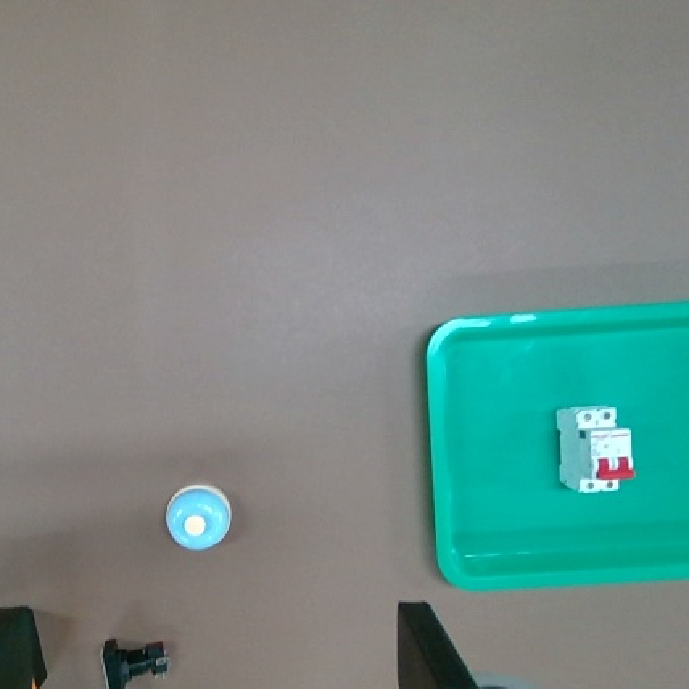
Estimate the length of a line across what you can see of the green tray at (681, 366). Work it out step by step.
Physical span ~ 26.5 cm
Edges: (594, 308), (609, 581)
Span in the image = sqrt((609 - 594)**2 + (581 - 308)**2) = 273 px
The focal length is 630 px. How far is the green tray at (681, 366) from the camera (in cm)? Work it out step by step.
Depth = focal length * physical span / span in the image = 630 * 26.5 / 273 = 61.2 cm
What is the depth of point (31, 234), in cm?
61.7
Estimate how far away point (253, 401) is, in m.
0.622
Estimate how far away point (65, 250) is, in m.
0.617
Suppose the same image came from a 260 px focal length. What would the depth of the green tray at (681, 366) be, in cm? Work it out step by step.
Depth = focal length * physical span / span in the image = 260 * 26.5 / 273 = 25.2 cm
